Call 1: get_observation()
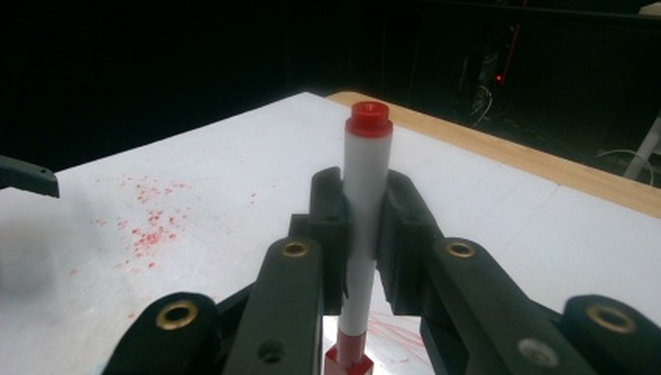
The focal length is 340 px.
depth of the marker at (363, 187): 0.09 m
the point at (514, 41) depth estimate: 1.64 m
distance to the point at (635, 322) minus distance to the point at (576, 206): -0.25 m
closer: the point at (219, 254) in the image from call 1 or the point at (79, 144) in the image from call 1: The point at (219, 254) in the image from call 1
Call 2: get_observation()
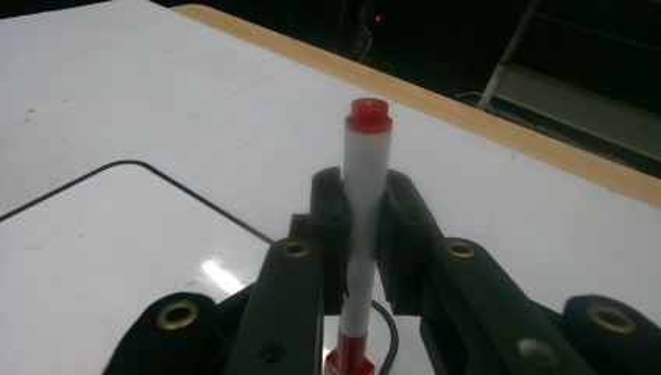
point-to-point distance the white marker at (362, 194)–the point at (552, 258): 0.19 m
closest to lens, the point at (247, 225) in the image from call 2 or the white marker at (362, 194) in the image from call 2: The white marker at (362, 194) in the image from call 2
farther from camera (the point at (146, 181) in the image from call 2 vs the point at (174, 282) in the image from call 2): The point at (146, 181) in the image from call 2
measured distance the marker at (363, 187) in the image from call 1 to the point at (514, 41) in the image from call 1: 1.93 m
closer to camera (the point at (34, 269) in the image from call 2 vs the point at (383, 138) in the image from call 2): The point at (383, 138) in the image from call 2
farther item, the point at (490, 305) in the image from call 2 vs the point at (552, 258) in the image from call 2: The point at (552, 258) in the image from call 2
